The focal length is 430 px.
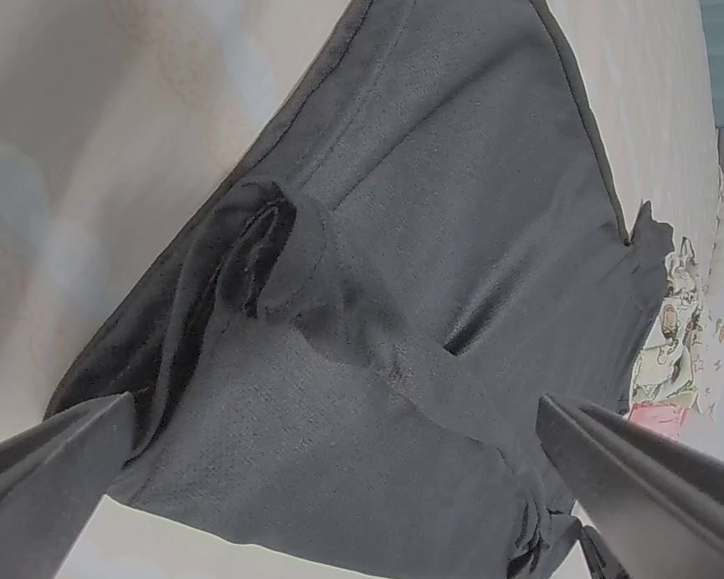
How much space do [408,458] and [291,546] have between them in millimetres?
69

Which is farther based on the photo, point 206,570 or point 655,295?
point 655,295

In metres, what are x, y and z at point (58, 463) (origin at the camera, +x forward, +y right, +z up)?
(0.065, -0.052, -0.033)

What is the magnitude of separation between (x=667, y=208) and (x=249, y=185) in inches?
27.41

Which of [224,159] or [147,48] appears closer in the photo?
[147,48]

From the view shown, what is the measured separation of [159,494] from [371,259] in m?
0.112

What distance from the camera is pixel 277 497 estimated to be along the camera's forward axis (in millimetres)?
164

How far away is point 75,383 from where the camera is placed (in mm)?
106

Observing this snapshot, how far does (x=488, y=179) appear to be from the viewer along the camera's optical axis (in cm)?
21.5

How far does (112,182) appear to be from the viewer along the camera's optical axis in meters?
0.102

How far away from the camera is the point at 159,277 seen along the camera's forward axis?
4.55 inches

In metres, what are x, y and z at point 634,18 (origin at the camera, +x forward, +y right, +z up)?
(0.375, 0.310, 0.282)

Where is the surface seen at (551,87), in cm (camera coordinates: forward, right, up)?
(24.2, 12.2, 12.2)

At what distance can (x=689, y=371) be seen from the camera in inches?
24.35

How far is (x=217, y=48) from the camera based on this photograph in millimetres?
110

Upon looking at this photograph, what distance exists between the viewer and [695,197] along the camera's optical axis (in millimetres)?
823

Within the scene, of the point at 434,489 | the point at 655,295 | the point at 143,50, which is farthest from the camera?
the point at 655,295

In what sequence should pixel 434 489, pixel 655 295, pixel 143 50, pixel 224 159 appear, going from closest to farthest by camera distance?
pixel 143 50 → pixel 224 159 → pixel 434 489 → pixel 655 295

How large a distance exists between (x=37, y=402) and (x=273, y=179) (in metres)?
0.096

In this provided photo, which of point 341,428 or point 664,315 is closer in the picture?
point 341,428

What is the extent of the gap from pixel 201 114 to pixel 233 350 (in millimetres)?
72

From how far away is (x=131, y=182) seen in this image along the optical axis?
10.6cm

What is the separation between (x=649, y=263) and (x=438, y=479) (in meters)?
0.387
